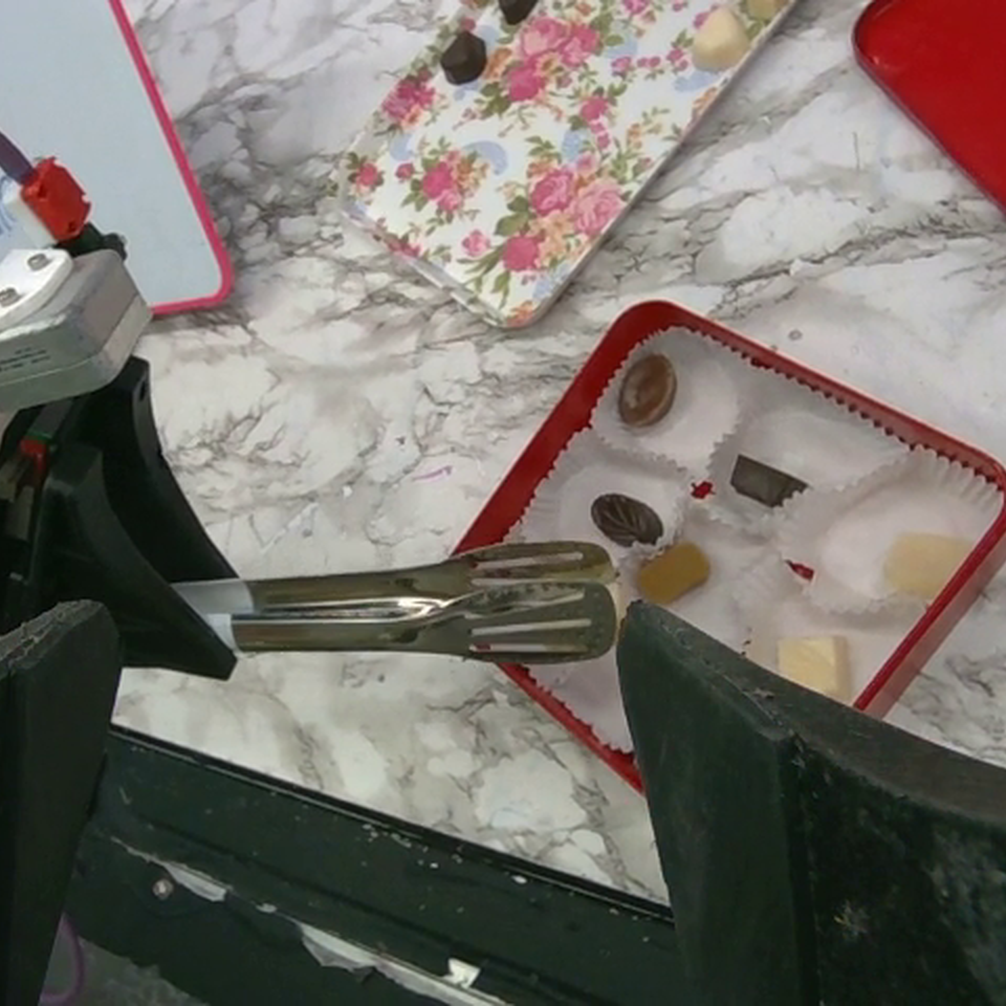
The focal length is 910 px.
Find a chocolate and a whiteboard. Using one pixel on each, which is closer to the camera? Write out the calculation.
Chocolate: pixel (627, 522), depth: about 44.9 cm
Whiteboard: pixel (34, 61), depth: about 59.2 cm
Depths: 44.9 < 59.2
Closer to the camera: chocolate
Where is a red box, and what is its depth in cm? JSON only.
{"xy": [659, 315], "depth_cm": 43.3}
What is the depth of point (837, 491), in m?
0.397
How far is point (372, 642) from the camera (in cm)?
35.0
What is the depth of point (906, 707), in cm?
37.3
